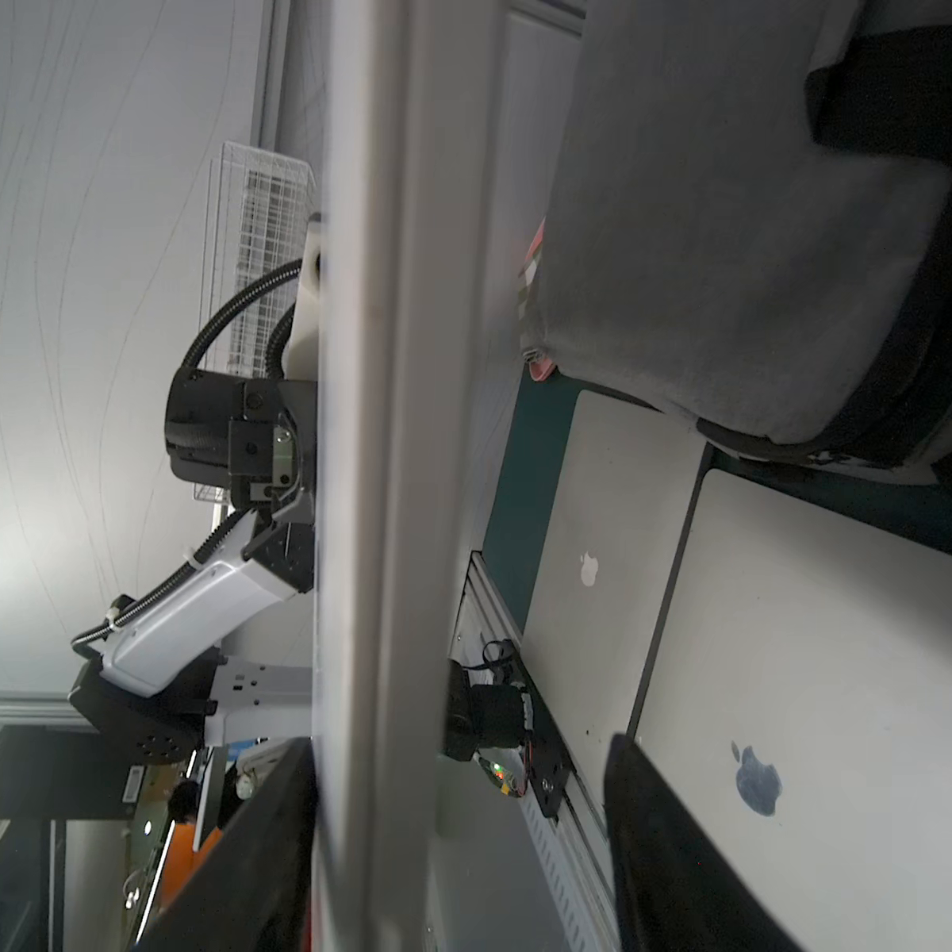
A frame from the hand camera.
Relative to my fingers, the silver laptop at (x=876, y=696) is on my right.
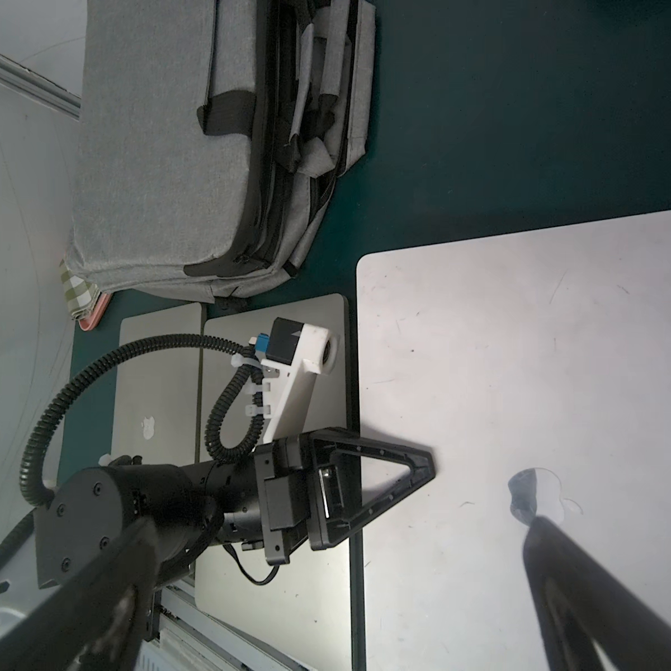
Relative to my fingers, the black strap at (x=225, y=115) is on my left.
